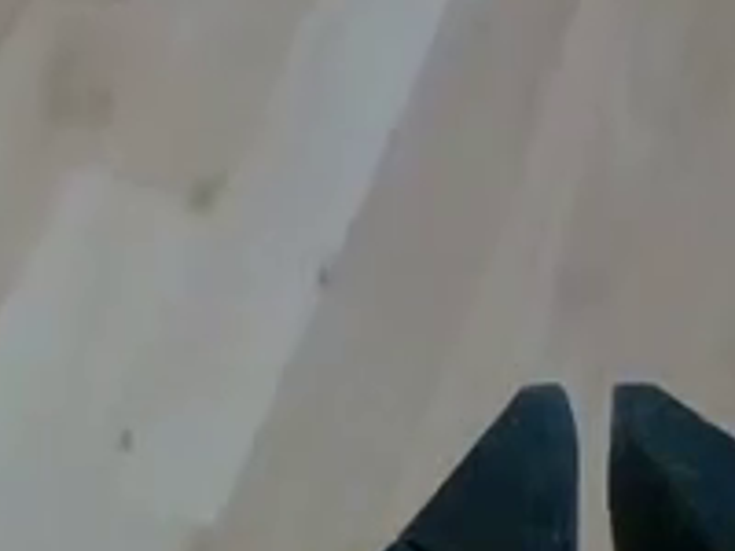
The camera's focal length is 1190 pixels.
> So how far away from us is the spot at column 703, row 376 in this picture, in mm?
That's 425 mm.
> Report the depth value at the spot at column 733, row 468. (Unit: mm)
Somewhere near 85 mm.
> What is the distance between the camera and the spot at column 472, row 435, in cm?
Roughly 40.8 cm from the viewpoint.
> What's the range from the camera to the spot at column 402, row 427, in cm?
I'd say 40.6 cm.
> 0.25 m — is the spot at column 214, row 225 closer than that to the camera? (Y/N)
N.
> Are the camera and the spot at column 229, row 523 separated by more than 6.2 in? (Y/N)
Y.
